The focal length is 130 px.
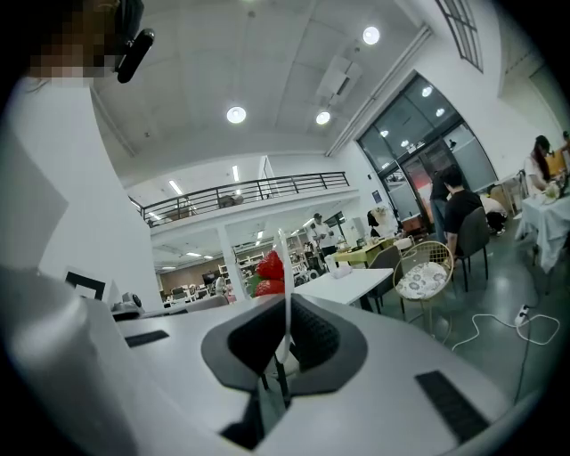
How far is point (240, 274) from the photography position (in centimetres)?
338.9

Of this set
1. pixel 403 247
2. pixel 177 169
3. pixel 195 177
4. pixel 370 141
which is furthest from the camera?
pixel 195 177

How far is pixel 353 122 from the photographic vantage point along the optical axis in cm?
392.9

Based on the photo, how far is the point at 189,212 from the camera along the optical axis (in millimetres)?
3703

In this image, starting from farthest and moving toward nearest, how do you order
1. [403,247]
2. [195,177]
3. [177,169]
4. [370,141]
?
[195,177] → [370,141] → [177,169] → [403,247]

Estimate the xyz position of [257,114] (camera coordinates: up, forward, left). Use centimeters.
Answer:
(411.9, 393.6, 108.8)

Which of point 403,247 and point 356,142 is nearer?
point 403,247

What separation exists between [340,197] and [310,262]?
2768 mm

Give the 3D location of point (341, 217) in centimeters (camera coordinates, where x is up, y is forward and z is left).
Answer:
(55.9, 667.7, -276.9)

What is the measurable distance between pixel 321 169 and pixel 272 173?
214.3 cm

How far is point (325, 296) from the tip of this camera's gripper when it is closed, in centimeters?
84.1

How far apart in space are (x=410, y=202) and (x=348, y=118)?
3.912m

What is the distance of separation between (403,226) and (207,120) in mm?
7594

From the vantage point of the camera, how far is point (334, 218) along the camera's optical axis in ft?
23.679

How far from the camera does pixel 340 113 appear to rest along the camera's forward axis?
4.127 meters

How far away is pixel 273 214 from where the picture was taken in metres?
4.131

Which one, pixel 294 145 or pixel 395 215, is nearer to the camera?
pixel 395 215

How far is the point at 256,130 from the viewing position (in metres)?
4.546

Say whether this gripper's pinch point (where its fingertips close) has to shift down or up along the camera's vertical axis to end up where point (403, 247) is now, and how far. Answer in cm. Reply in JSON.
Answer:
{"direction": "down", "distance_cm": 40.0}

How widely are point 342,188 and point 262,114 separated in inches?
162.61

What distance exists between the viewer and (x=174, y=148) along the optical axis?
3442mm

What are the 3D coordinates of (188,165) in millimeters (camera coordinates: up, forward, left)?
(2169, 3735, 3406)

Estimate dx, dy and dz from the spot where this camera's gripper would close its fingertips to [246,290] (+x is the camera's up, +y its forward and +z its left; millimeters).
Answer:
(-1711, 3416, 1175)

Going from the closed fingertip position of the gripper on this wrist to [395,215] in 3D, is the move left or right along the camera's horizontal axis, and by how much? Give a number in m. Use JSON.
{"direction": "right", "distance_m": 3.688}

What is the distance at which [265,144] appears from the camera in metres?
4.693

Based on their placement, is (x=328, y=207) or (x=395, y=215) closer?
(x=395, y=215)

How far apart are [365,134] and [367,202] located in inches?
110.15
